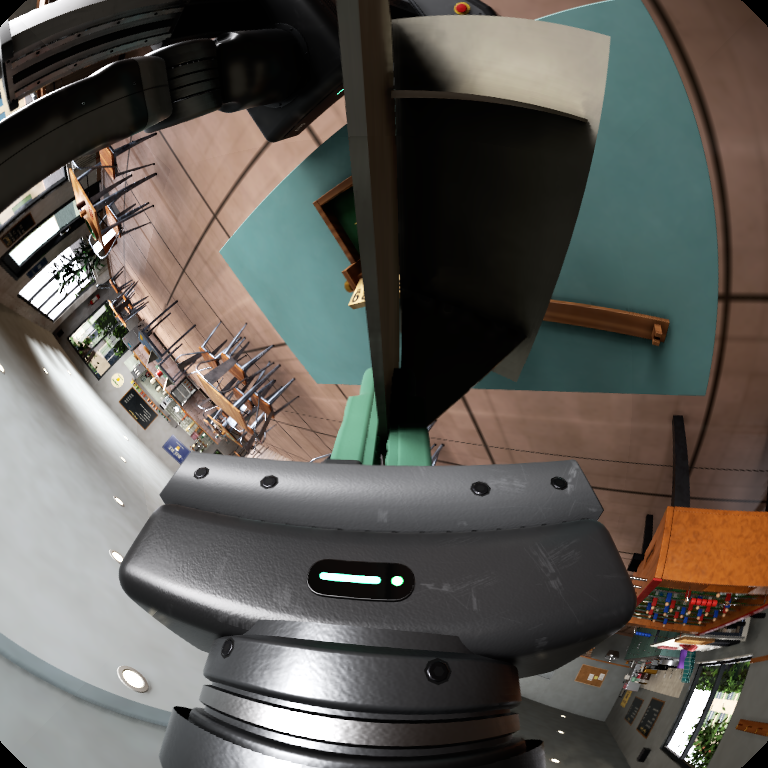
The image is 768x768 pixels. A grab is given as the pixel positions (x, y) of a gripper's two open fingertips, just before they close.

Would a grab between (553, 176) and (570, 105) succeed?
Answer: No

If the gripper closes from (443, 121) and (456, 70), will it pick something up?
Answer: Yes

